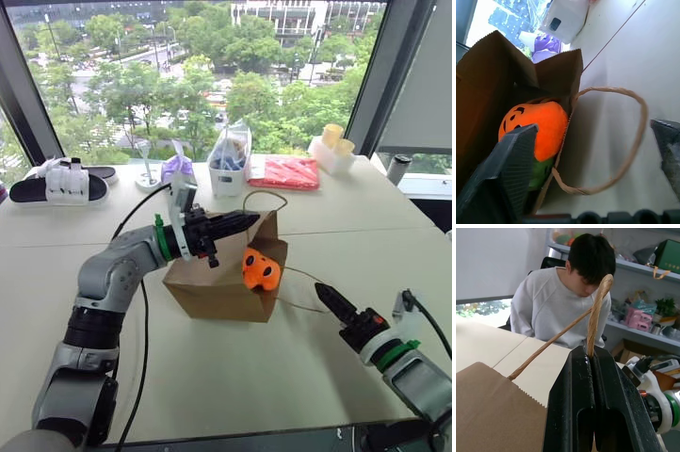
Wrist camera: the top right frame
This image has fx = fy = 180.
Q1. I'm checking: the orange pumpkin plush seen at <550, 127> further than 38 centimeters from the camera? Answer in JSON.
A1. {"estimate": false}

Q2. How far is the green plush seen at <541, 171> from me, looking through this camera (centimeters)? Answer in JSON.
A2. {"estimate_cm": 19.0}

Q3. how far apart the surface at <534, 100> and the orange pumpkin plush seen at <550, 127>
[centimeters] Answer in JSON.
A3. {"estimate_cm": 6.6}

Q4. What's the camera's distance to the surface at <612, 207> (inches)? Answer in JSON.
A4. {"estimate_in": 5.4}

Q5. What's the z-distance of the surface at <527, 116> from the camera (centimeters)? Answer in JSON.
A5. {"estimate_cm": 20.0}

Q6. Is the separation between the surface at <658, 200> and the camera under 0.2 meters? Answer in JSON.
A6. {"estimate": true}

